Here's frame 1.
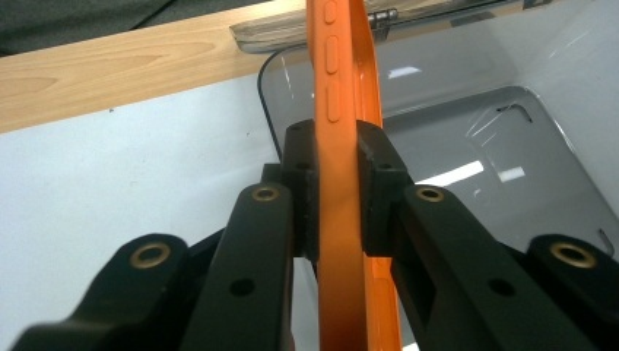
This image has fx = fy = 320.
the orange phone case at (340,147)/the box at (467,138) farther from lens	box
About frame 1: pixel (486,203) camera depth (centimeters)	22.5
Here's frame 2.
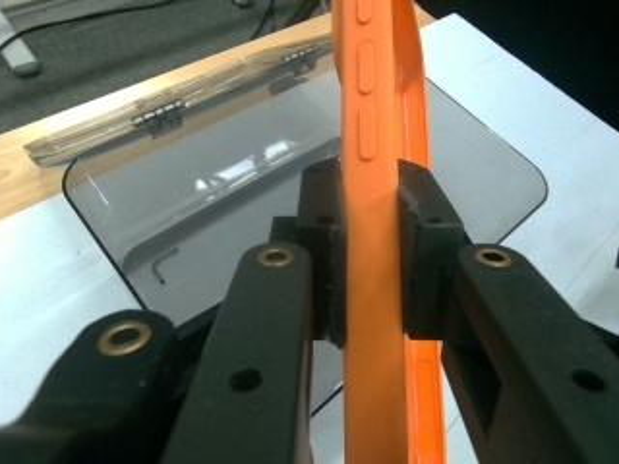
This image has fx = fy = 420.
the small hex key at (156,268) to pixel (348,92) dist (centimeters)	22.9
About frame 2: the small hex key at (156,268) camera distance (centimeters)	29.2
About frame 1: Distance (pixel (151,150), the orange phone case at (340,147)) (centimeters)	19.1
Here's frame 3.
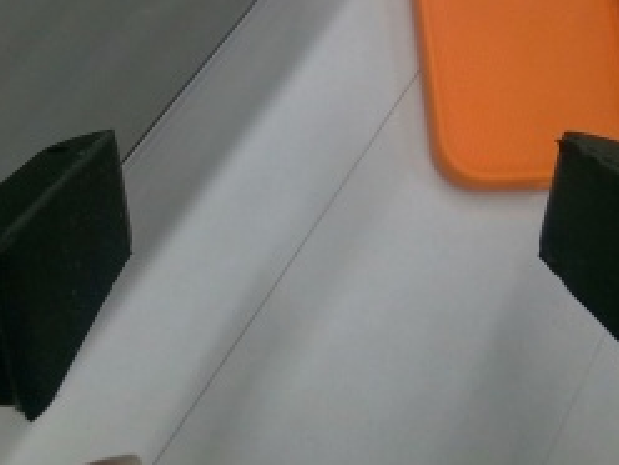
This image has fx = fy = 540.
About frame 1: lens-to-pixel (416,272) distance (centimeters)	7.6
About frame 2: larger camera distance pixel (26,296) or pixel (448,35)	pixel (448,35)
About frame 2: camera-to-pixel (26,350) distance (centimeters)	25.7
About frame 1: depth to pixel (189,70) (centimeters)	28.5
